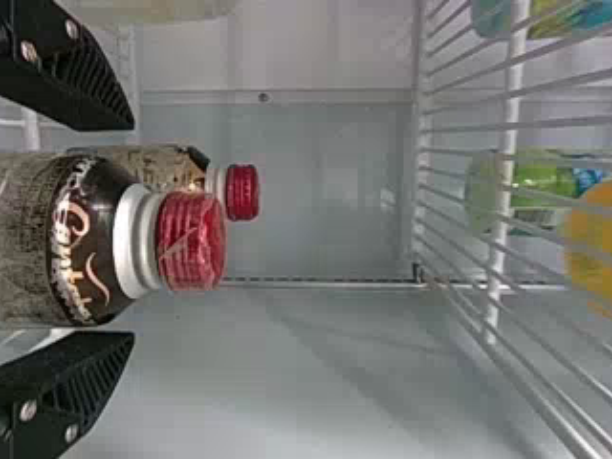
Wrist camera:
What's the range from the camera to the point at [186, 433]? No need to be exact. I'd say 20 cm.
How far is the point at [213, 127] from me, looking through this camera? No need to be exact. The point at [213, 127] sits about 41 cm away.
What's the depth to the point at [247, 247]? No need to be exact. Roughly 44 cm.
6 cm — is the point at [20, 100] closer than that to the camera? No
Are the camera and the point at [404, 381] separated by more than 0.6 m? No
